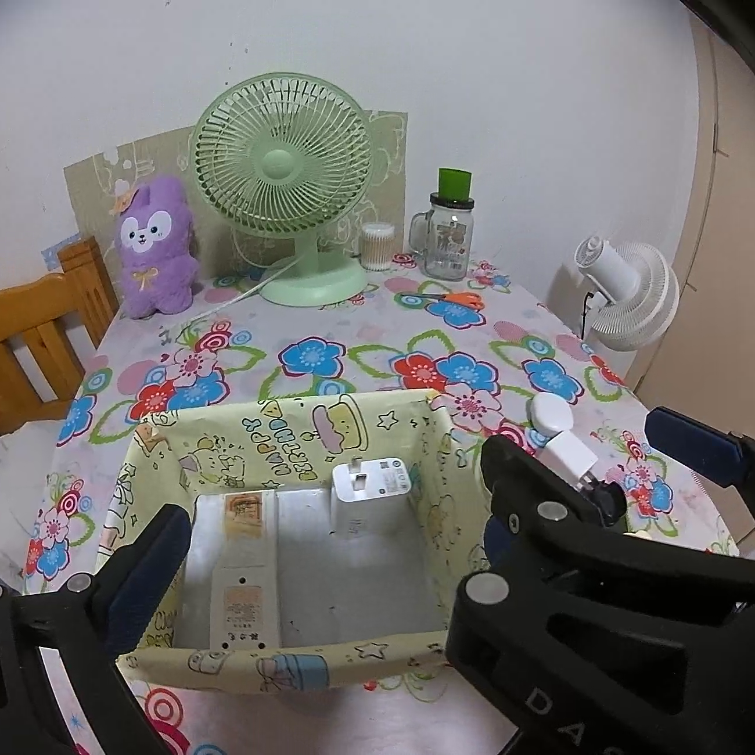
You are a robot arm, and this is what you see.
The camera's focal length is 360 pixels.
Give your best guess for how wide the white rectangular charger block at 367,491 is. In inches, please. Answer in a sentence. A grasp on the white rectangular charger block at 367,491 requires a jaw opening of about 2 inches.
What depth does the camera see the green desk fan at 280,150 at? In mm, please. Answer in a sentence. In this image, the depth of the green desk fan at 280,150 is roughly 303 millimeters.
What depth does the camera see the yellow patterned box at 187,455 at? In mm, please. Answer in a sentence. The range from the camera to the yellow patterned box at 187,455 is 233 millimeters.
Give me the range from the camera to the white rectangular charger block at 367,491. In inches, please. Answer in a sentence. Relative to the camera, the white rectangular charger block at 367,491 sits at a depth of 8 inches.
